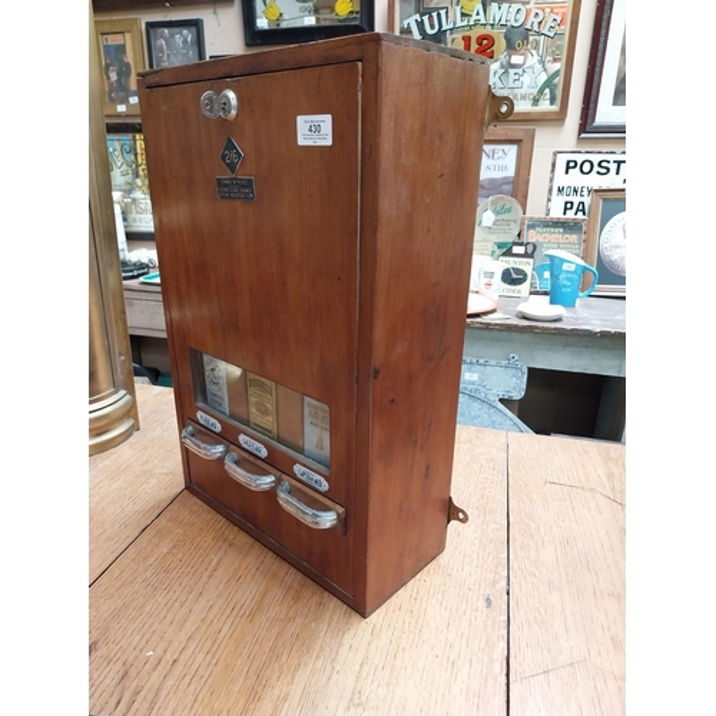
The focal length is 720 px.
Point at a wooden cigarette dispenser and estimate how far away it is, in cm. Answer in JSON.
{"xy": [321, 291], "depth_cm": 85.2}
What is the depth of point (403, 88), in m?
0.783
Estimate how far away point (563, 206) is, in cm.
202.3
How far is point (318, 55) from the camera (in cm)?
79.0
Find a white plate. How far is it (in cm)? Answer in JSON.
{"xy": [540, 311], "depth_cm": 183.8}
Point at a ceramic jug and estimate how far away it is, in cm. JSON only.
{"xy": [567, 277], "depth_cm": 190.9}
